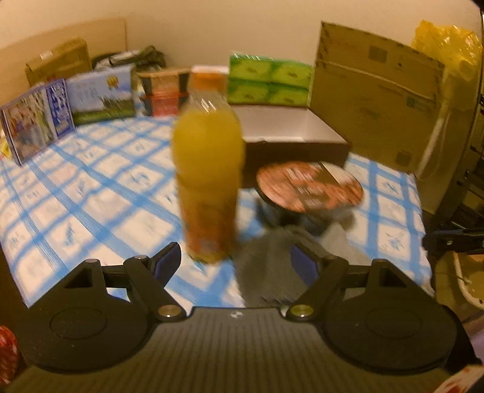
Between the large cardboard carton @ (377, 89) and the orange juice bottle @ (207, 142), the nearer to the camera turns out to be the orange juice bottle.
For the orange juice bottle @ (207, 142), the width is 8.2 centimeters.
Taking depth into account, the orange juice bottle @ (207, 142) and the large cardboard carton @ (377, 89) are 57.7 centimeters apart.
